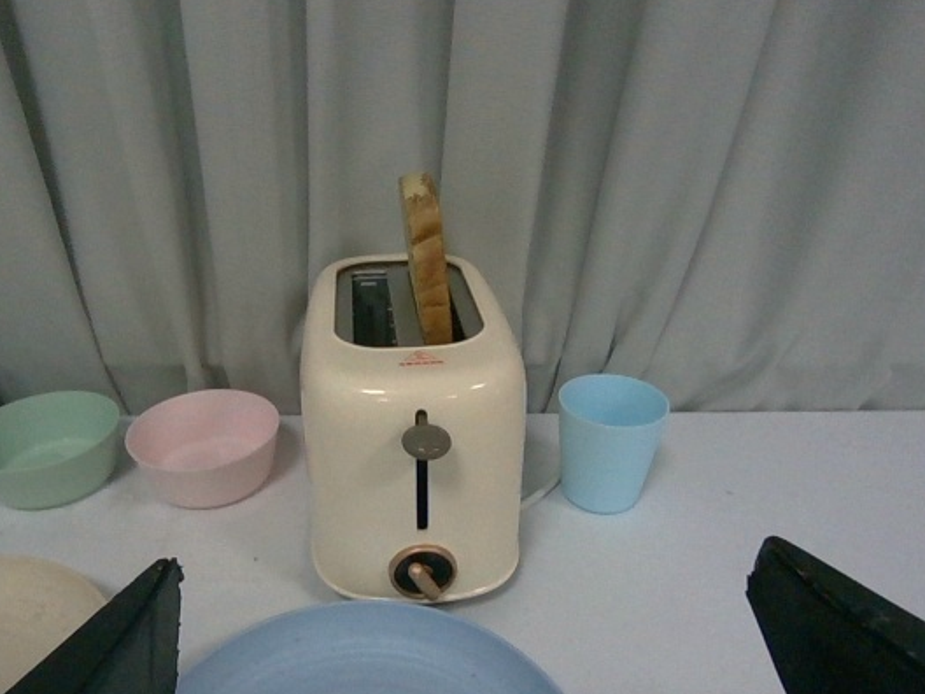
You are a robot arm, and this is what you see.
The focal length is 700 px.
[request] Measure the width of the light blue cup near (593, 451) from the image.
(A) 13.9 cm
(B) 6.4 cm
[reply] B
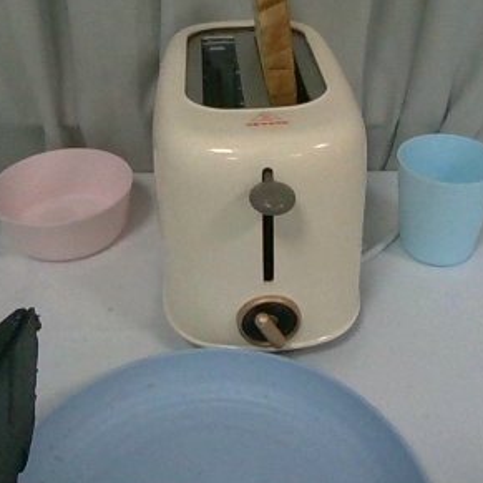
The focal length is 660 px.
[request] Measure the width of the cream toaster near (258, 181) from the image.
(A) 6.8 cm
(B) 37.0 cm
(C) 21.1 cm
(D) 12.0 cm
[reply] D
